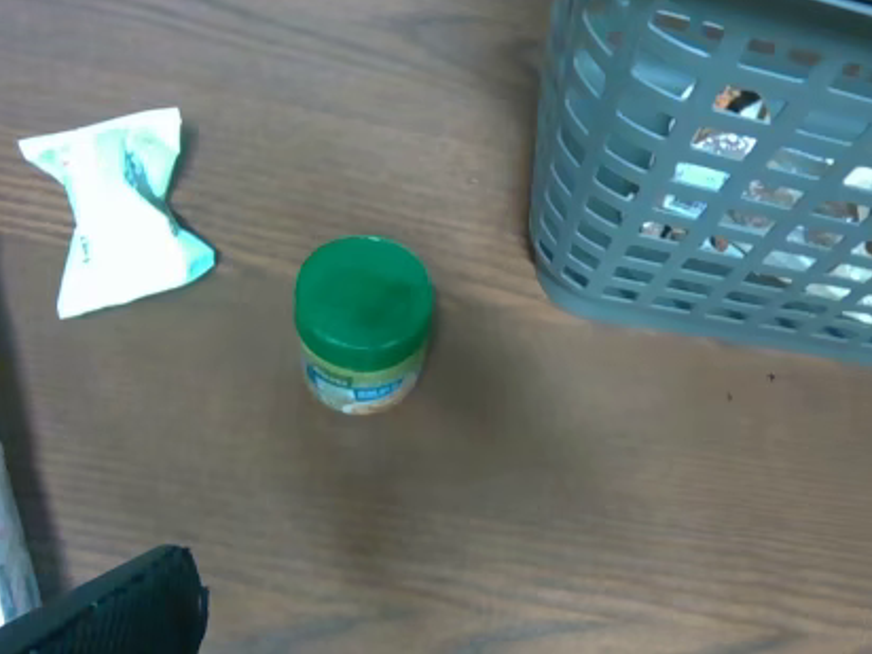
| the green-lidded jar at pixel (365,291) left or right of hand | left |
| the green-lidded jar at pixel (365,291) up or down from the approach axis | down |
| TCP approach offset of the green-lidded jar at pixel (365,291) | 24 centimetres |
